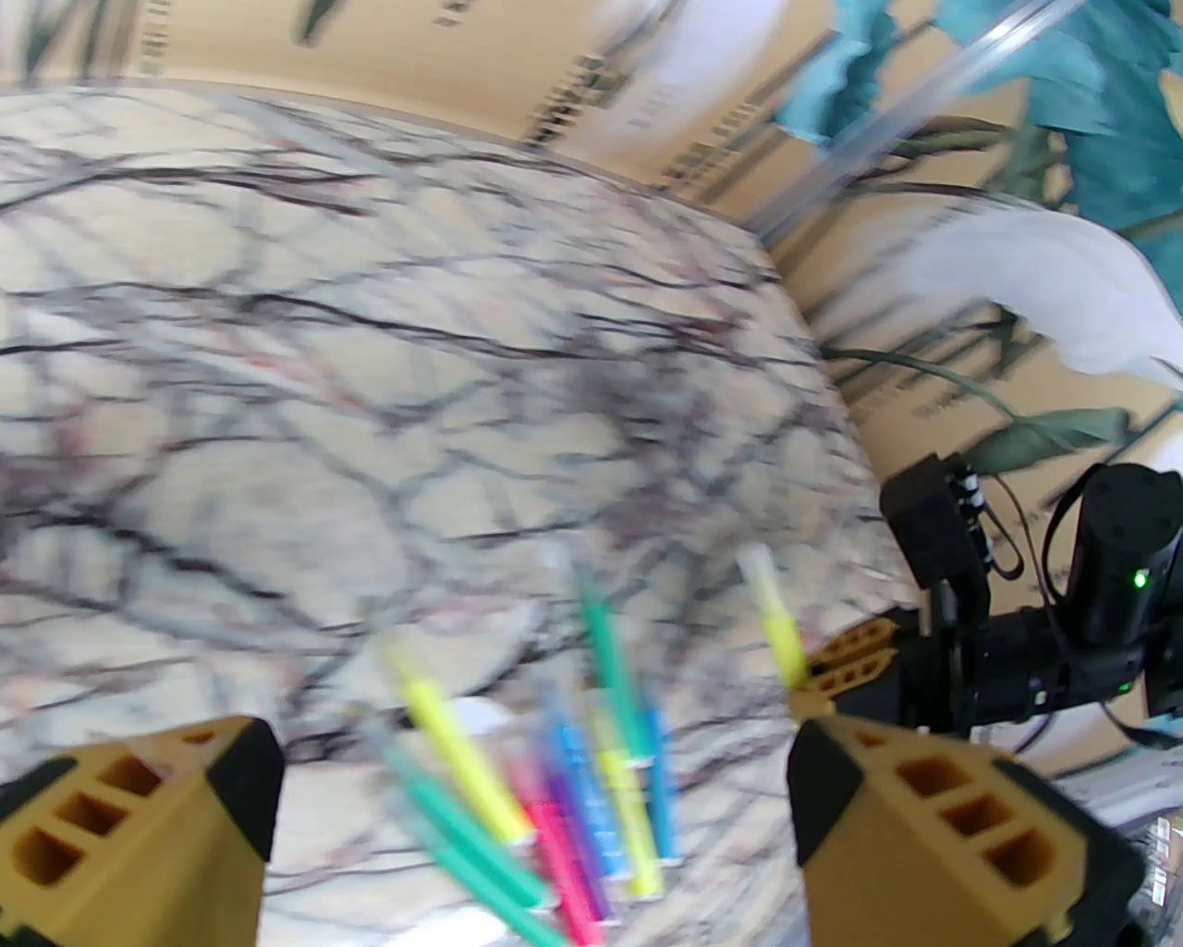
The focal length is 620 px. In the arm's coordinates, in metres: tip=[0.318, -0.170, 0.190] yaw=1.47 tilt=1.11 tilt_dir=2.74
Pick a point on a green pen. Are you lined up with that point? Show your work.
Green pen: pixel (437, 804)
Going straight down, the gripper lands at: (283, 757)
Offset right in the image ≈ 0.067 m
Offset up in the image ≈ -0.014 m
Image right, in the arm's axes = (cos(yaw), sin(yaw)) = (cos(1.47), sin(1.47)) = (0.101, 0.995)
Image up, in the arm's axes = (-sin(yaw), cos(yaw)) = (-0.995, 0.101)
Move = offset right * image right + offset up * image up = 0.067 * (0.101, 0.995) + (-0.014) * (-0.995, 0.101) = (0.021, 0.065) m
New position = tip + move = (0.318, -0.170) + (0.021, 0.065) = (0.339, -0.105) m
Length of the move = sqrt(0.021^2 + 0.065^2) = 0.068 m
Lined up (within 0.02 m)? 0.068 >= 0.02, so no
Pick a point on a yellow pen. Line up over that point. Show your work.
Yellow pen: pixel (491, 800)
Going straight down, the gripper lands at: (283, 757)
Offset right in the image ≈ 0.095 m
Offset up in the image ≈ -0.013 m
Image right, in the arm's axes = (cos(yaw), sin(yaw)) = (cos(1.47), sin(1.47)) = (0.101, 0.995)
Image up, in the arm's axes = (-sin(yaw), cos(yaw)) = (-0.995, 0.101)
Move = offset right * image right + offset up * image up = 0.095 * (0.101, 0.995) + (-0.013) * (-0.995, 0.101) = (0.023, 0.093) m
New position = tip + move = (0.318, -0.170) + (0.023, 0.093) = (0.341, -0.077) m
Length of the move = sqrt(0.023^2 + 0.093^2) = 0.096 m
Already lined up (within 0.02 m)? 0.096 >= 0.02, so no
